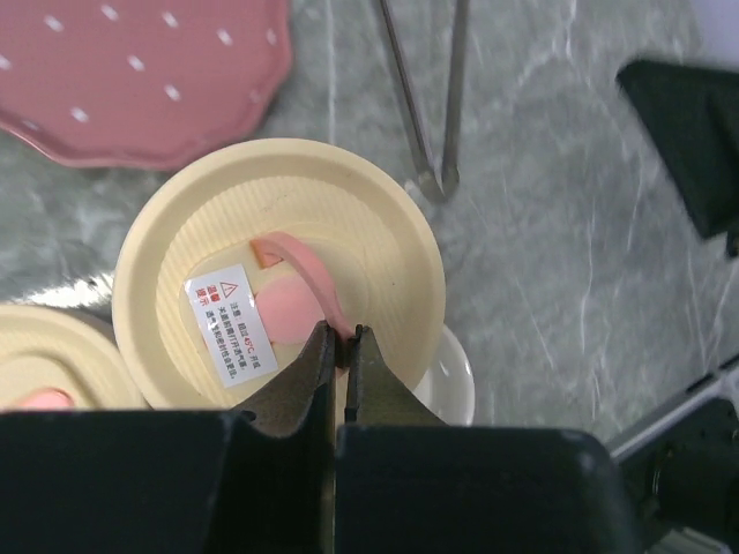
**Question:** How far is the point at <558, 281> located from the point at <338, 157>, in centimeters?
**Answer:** 26.9 centimeters

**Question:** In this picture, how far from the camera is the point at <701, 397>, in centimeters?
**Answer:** 40.8 centimeters

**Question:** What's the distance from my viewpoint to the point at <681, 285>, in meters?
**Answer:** 0.416 meters

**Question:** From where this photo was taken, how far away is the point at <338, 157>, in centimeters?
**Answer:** 16.0 centimeters

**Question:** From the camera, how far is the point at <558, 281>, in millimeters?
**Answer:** 367 millimeters

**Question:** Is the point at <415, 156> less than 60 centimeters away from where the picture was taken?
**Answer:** Yep

